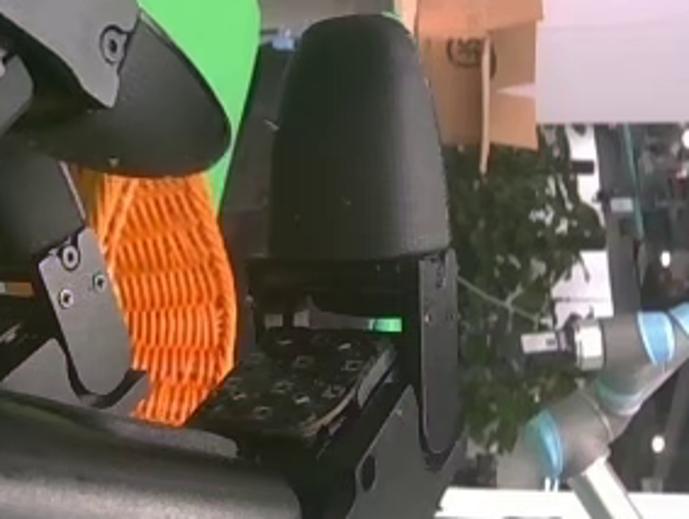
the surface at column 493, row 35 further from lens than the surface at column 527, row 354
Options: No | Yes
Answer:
Yes
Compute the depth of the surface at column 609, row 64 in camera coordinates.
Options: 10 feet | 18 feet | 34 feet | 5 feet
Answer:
10 feet
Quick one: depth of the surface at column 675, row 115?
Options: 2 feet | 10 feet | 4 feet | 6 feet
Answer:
10 feet
